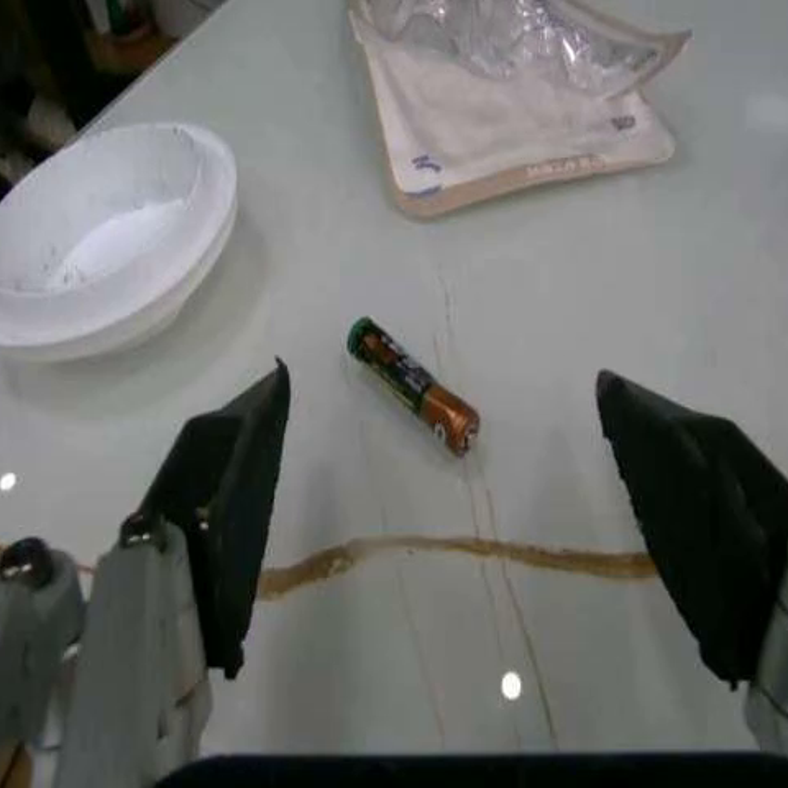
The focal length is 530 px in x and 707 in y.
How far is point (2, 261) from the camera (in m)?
0.179
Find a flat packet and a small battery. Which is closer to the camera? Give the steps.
Flat packet: pixel (516, 99), depth ≈ 21.7 cm
Small battery: pixel (414, 384), depth ≈ 13.7 cm
Depths: 13.7 < 21.7
Closer: small battery
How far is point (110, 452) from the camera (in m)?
0.148
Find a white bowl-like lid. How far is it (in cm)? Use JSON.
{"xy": [97, 238], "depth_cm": 20.2}
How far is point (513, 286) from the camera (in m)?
0.164
